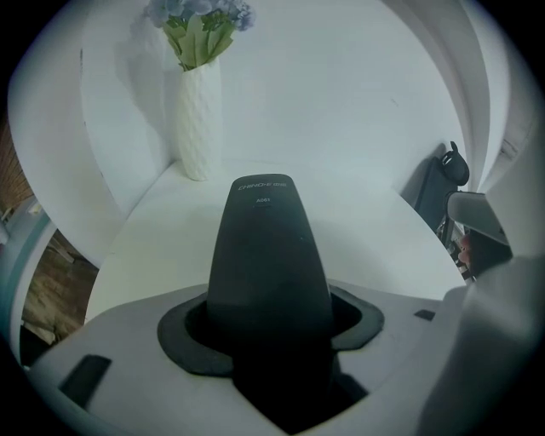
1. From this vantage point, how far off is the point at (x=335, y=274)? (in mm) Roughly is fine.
142
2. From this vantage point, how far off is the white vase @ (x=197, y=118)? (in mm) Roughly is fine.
149
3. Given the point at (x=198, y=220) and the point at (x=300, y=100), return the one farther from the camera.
point at (x=300, y=100)
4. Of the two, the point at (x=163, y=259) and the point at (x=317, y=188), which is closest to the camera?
point at (x=163, y=259)
